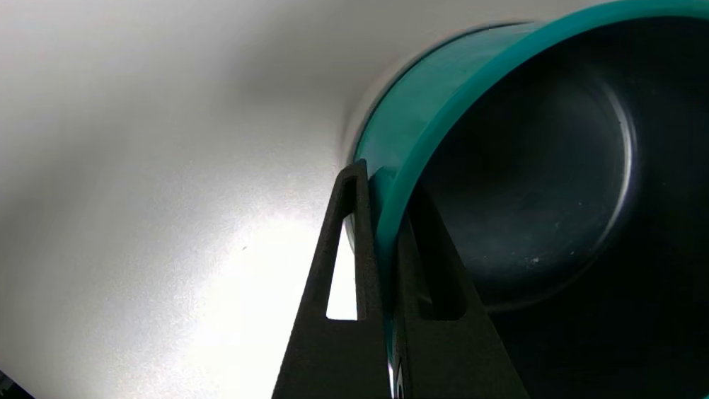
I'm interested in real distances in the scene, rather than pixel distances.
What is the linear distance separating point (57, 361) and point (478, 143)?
0.681ft

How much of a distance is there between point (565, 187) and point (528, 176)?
0.012 metres

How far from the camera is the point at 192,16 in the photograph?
0.612ft

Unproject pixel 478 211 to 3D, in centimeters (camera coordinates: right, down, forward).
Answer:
(3.7, 0.4, 14.1)

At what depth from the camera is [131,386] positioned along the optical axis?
0.216m

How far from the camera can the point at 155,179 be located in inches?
7.77

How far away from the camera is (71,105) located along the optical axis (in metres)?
0.184

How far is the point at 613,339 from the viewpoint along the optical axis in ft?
0.421

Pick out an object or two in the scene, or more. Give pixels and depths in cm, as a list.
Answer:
- saucepan [436, 107]: 7.8 cm

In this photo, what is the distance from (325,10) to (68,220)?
14.3 centimetres

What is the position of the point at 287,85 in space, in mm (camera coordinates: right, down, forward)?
(-30, -50, 201)

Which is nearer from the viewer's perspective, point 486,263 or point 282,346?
point 486,263

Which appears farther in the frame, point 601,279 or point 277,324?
point 277,324

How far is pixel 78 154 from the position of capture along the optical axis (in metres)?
0.188

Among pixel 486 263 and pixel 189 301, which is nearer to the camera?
pixel 486 263

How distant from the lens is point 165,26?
7.29 inches

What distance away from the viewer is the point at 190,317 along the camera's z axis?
8.47 inches

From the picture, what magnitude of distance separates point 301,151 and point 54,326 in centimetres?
13.7
